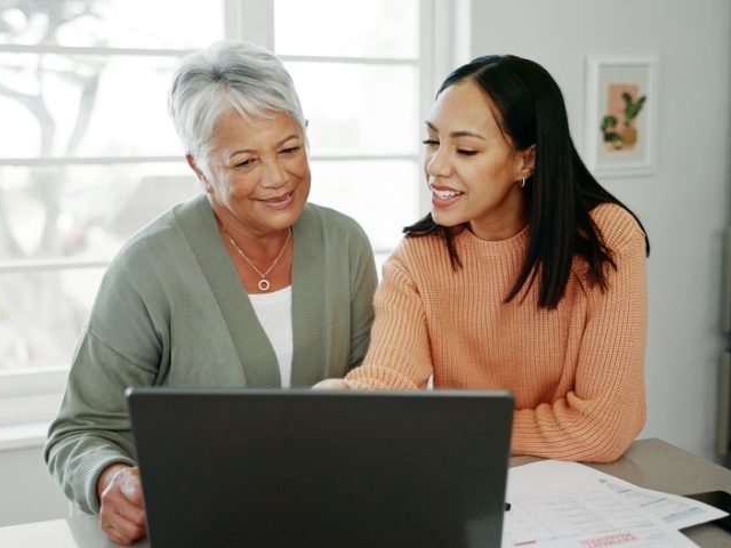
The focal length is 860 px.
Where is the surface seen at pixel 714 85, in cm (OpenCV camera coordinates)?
(116, -63, 284)

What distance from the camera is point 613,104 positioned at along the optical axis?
8.88 feet

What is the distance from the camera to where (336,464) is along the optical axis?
80 centimetres

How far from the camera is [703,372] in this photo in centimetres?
296

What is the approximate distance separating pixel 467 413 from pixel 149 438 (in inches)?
11.6

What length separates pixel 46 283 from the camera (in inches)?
92.4

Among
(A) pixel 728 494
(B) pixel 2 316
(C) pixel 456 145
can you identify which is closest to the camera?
(A) pixel 728 494

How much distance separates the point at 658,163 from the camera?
2.82m

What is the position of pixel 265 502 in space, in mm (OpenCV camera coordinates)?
(-95, 218, 819)

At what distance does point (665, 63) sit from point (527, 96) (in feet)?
5.06

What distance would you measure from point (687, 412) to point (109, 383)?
7.26ft

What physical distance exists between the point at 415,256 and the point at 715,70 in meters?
1.75

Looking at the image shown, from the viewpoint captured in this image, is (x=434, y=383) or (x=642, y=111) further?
(x=642, y=111)

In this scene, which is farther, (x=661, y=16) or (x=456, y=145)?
(x=661, y=16)

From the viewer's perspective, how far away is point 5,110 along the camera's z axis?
226 centimetres

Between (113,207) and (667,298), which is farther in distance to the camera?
(667,298)

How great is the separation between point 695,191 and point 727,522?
2.00m

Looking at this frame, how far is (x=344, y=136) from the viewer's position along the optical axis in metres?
2.61

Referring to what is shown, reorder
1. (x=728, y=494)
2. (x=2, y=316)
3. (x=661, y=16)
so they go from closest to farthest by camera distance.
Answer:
1. (x=728, y=494)
2. (x=2, y=316)
3. (x=661, y=16)

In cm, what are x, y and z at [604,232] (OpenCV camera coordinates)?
(41, -7, 147)

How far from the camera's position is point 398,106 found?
2671mm

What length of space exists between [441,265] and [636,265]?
0.35 m

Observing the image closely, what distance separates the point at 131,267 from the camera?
4.78 feet
